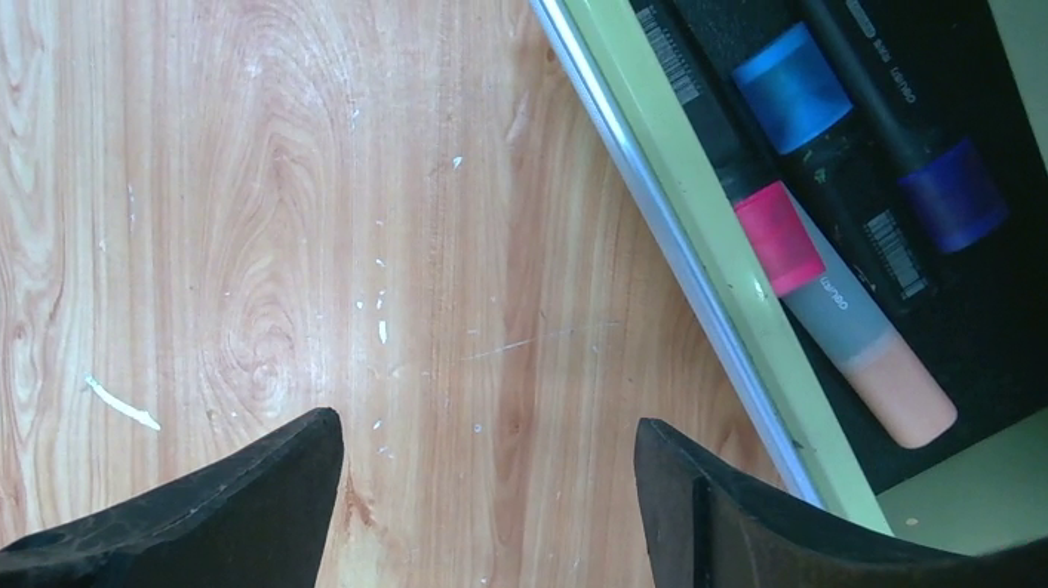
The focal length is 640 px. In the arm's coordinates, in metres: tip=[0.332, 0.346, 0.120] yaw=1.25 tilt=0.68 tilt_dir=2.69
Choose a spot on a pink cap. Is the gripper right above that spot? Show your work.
Pink cap: at (773, 225)
Where the gripper would land: (470, 345)
Offset right in the picture ≈ 0.093 m
Offset up in the picture ≈ 0.046 m
Picture right, in the arm's axes = (cos(yaw), sin(yaw)) = (cos(1.25), sin(1.25)) = (0.315, 0.949)
Picture up, in the arm's axes = (-sin(yaw), cos(yaw)) = (-0.949, 0.315)
Move = offset right * picture right + offset up * picture up = 0.093 * (0.315, 0.949) + 0.046 * (-0.949, 0.315) = (-0.014, 0.103) m
New position = tip + move = (0.332, 0.346) + (-0.014, 0.103) = (0.318, 0.449) m
Length of the move = sqrt((-0.014)^2 + 0.103^2) = 0.104 m
Lined up (within 0.02 m)? 0.104 >= 0.02, so no
